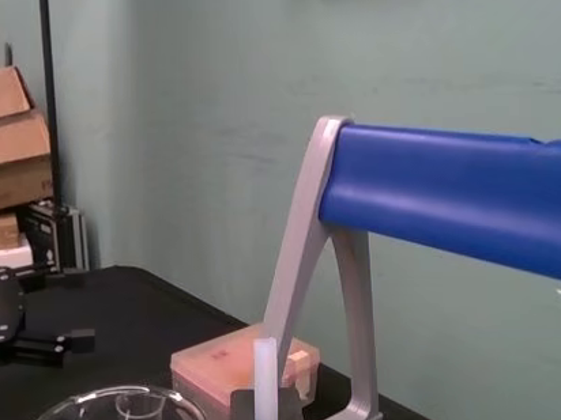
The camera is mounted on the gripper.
Operator: Distance to the surface at [505, 333] exceeds distance to the rod at [263, 404] by how much? A rough figure will do.
Robot: 57 cm
Operator: Where along the depth axis is the surface at [67, 64], counting from the camera? A rough figure will do.
Robot: 170 cm
Operator: How far apart are the surface at [522, 280] and the rod at [263, 404] in real space, point to point? A rough figure will do.
Robot: 62 cm
Operator: I want the one farther from the camera, the surface at [418, 165] or the surface at [403, 83].
Robot: The surface at [403, 83]
Operator: If I drew a straight line from the surface at [505, 333] to the surface at [418, 165], how long would it be? A rough figure will do.
Robot: 48 cm
Operator: Distance of the surface at [535, 21] relative to the surface at [489, 0]? A rough figure will do.
Robot: 6 cm
Operator: Checking: how far is the surface at [489, 0] from my camera right now? A rough figure will do.
Robot: 68 cm
